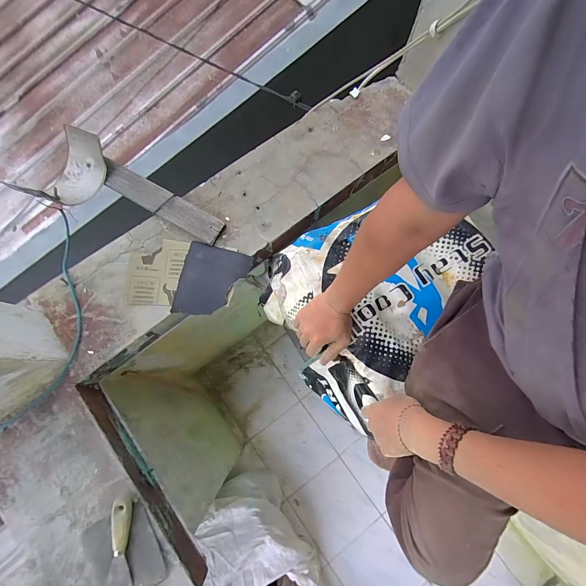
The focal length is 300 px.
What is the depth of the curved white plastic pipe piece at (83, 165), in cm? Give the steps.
Endpoints: (83, 129), (70, 206)
Physical size ≈ 17.7 cm
Size in pixels = √((83 − 70)² + (206 − 129)²) = 78 px
Depth = focal length × physical size ÷ size in pixels = 300 × 17.7 ÷ 78 = 68.1 cm
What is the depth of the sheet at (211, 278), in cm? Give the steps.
Endpoints: (221, 247), (200, 314)
Physical size ≈ 15.0 cm
Size in pixels = √((221 − 200)² + (314 − 247)²) = 70 px
Depth = focal length × physical size ÷ size in pixels = 300 × 15.0 ÷ 70 = 64.3 cm
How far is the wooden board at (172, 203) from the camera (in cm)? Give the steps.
Endpoints: (106, 172), (219, 235)
Physical size ≈ 29.5 cm
Size in pixels = √((219 − 106)² + (235 − 172)²) = 129 px
Depth = focal length × physical size ÷ size in pixels = 300 × 29.5 ÷ 129 = 68.6 cm
